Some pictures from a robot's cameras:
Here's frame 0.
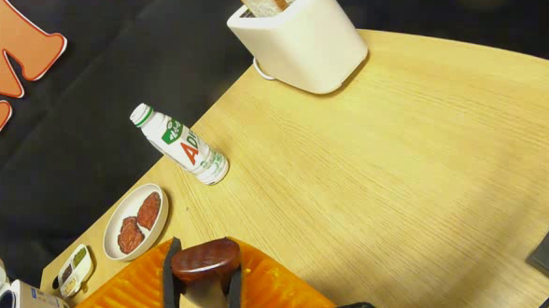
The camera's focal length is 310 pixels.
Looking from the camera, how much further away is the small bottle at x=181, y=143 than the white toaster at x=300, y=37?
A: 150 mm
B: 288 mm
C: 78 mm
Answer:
C
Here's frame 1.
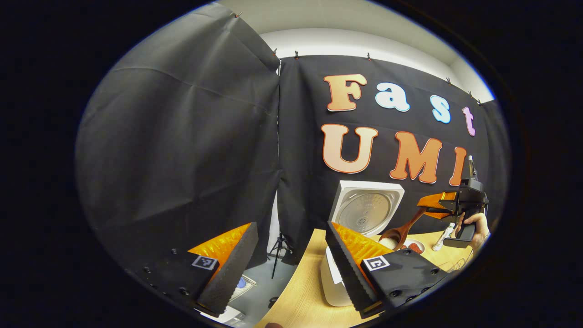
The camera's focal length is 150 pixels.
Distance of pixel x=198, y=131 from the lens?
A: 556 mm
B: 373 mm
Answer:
B
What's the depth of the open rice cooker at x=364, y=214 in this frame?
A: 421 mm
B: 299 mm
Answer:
A
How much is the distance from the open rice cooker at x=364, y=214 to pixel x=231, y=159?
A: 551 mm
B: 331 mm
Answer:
A
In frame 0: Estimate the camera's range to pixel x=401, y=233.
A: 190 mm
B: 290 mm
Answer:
B
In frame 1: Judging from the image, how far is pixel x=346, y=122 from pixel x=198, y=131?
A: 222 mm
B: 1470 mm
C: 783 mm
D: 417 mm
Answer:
C
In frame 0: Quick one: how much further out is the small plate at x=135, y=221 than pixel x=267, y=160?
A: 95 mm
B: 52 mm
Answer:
A
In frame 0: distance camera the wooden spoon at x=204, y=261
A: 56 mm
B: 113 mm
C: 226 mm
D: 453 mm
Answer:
B
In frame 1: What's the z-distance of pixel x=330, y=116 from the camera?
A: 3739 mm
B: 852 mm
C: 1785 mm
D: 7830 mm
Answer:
B
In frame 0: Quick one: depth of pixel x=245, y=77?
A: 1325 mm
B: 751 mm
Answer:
B
